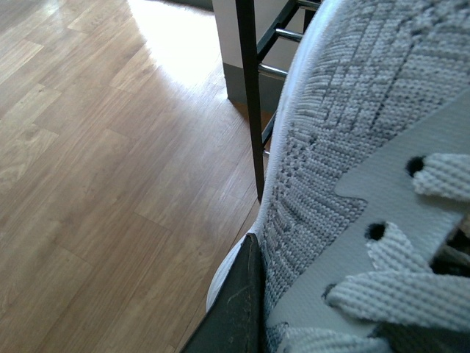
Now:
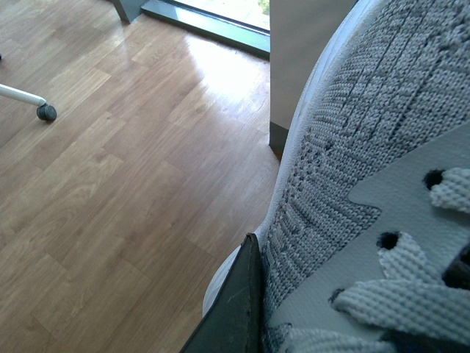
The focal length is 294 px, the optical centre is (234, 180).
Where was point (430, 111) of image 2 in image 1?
moved
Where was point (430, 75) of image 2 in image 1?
moved
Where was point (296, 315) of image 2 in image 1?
on the gripper
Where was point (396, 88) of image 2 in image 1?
moved
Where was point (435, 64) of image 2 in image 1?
moved
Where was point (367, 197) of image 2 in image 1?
moved
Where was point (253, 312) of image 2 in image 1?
on the gripper
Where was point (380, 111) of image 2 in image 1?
moved
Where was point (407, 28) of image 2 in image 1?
moved
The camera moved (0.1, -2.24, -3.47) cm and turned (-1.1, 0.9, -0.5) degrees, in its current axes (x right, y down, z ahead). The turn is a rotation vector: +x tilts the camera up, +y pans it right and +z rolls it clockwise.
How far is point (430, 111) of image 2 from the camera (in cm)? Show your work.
In image 1: it moved, so can't triangulate
Estimated depth ≈ 6.0 cm
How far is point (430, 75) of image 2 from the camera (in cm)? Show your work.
In image 1: it moved, so can't triangulate
Estimated depth ≈ 6.2 cm
